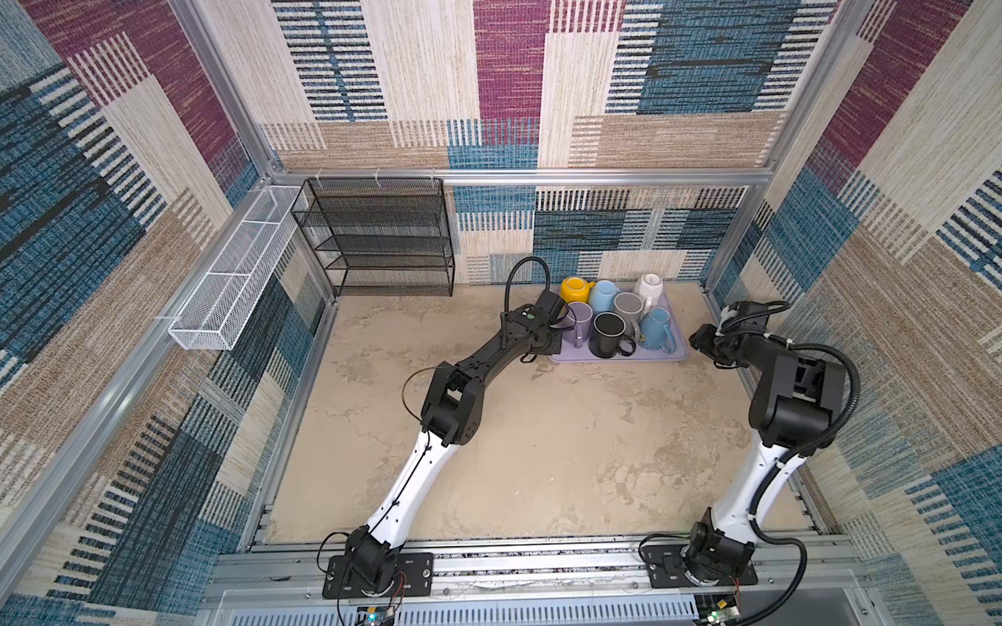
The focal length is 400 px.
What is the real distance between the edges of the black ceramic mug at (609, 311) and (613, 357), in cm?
12.2
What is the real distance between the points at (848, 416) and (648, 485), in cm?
44.8
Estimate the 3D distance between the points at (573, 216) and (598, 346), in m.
0.365
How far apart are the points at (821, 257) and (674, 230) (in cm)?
37.4
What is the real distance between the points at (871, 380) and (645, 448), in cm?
43.5
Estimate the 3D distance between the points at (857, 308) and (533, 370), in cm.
67.9
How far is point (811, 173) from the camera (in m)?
0.848
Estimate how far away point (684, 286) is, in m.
1.250
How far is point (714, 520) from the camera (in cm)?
65.7
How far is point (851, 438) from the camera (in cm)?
76.7
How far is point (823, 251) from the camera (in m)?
0.819
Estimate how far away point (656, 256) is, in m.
1.207
